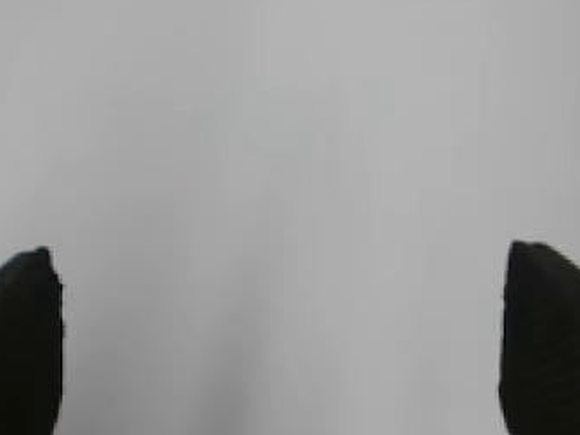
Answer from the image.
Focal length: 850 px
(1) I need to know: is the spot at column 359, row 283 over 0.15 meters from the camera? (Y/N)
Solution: Y
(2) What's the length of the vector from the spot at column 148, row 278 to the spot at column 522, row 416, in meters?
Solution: Around 0.251 meters, point to point.
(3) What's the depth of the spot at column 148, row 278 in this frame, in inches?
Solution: I'd estimate 13.9 inches.
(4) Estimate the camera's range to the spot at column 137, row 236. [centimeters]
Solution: The depth is 36.3 centimeters.
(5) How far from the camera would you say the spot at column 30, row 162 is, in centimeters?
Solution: It's roughly 37.5 centimeters from the lens.
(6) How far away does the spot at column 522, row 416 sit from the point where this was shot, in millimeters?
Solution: I'd say 120 millimeters.
